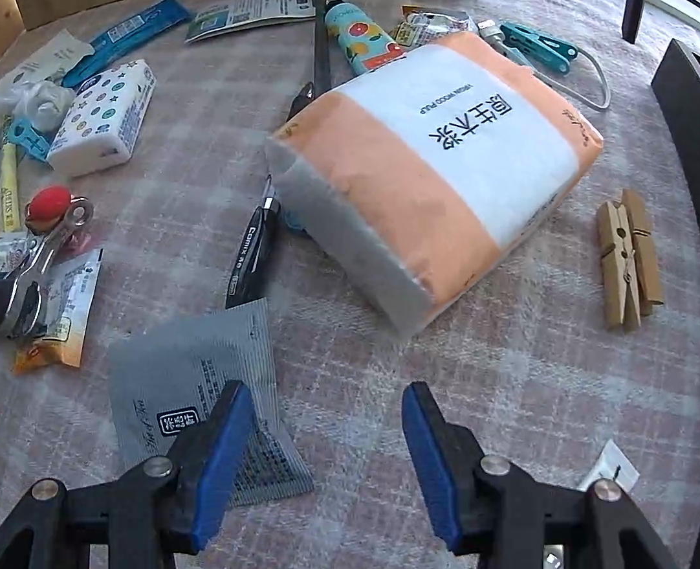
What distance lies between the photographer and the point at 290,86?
0.684 feet

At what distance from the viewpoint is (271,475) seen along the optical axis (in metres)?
0.126

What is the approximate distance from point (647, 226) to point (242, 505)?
211mm

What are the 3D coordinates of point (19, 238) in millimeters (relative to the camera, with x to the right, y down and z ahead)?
(-184, -26, 166)

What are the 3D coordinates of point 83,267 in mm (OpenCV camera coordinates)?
(-130, -9, 163)

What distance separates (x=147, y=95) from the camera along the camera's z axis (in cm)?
20.7

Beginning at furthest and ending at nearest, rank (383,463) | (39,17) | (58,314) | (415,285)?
(39,17) > (58,314) > (383,463) > (415,285)

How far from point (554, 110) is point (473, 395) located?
113mm

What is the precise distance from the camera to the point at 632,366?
0.137m

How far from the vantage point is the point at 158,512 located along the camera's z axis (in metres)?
0.061

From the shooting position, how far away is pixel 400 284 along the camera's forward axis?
0.117 m

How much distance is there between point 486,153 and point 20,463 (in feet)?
0.803

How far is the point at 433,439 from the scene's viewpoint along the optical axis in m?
0.090

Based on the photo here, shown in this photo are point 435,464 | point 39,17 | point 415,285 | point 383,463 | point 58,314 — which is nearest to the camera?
point 435,464

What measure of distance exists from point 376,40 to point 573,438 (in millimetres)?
225

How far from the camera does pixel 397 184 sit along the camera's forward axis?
0.114m

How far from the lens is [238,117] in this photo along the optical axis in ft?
0.659

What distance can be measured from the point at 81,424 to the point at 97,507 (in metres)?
0.104

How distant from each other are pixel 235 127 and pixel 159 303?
0.103 metres

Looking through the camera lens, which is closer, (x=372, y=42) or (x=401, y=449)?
(x=401, y=449)

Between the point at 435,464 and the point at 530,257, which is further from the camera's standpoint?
the point at 530,257

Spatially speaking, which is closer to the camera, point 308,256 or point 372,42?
point 308,256

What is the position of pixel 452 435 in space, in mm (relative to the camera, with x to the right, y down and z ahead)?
(25, 37, 90)
